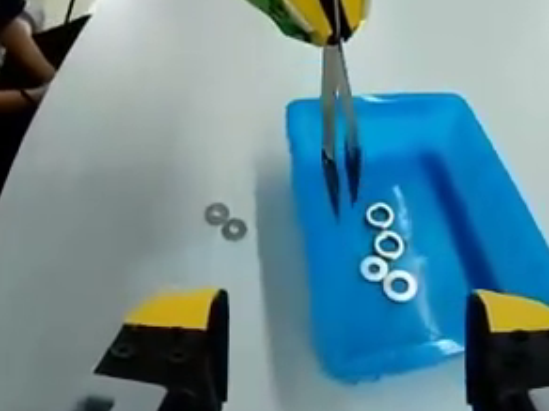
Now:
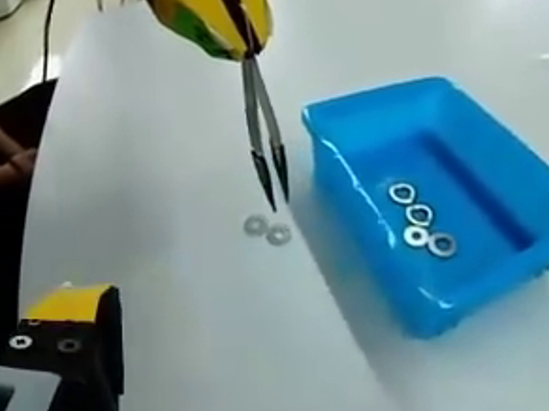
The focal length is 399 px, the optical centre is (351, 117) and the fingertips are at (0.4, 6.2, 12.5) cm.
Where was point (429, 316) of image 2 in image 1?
[353, 361]
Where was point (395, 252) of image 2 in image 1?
[343, 281]
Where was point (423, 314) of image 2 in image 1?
[347, 358]
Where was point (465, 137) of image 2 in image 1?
[468, 170]
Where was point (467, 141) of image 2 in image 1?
[469, 175]
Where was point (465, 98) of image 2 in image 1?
[477, 125]
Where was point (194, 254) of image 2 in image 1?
[150, 230]
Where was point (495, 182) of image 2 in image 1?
[484, 229]
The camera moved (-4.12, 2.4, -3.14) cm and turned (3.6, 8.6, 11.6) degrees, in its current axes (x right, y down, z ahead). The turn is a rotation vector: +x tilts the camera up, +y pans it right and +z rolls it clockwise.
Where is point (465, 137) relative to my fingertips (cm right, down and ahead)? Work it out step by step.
Match in image 1: (468, 170)
Lens distortion: small
With the camera's turn undone = (468, 170) rotated by (-3.6, -8.6, -11.6) degrees = (417, 175)
Shift in x = 417 - 465 = -48 px
Pixels from centre = 417 - 351 = 66 px
Depth = (focal length · move right - pixels from centre · move ahead) / shift = (399 · (-4.12) - 66 · (-3.14)) / (-48) = (-1643.88 - (-207.24)) / (-48) = -1436.64 / (-48) = 29.9 cm
Right of the camera ≈ 8.7 cm
Down from the camera ≈ 1.6 cm
Offset = (right, down, depth) - fingertips = (8.7, 1.6, 29.9) - (0.4, 6.2, 12.5) = (8.3, -4.6, 17.4) cm
Is that point where the fingertips would close? no
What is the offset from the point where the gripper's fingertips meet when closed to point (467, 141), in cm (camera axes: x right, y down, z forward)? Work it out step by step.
Match in image 1: (469, 175)
Lens distortion: small
With the camera's turn undone = (469, 175) rotated by (-3.6, -8.6, -11.6) degrees = (419, 180)
Shift in x = 419 - 467 = -48 px
Pixels from centre = 419 - 351 = 68 px
Depth = (focal length · move right - pixels from centre · move ahead) / shift = (399 · (-4.12) - 68 · (-3.14)) / (-48) = (-1643.88 - (-213.52)) / (-48) = -1430.36 / (-48) = 29.8 cm
Right of the camera ≈ 8.9 cm
Down from the camera ≈ 1.9 cm
Offset = (right, down, depth) - fingertips = (8.9, 1.9, 29.8) - (0.4, 6.2, 12.5) = (8.5, -4.3, 17.3) cm
Is that point where the fingertips would close? no
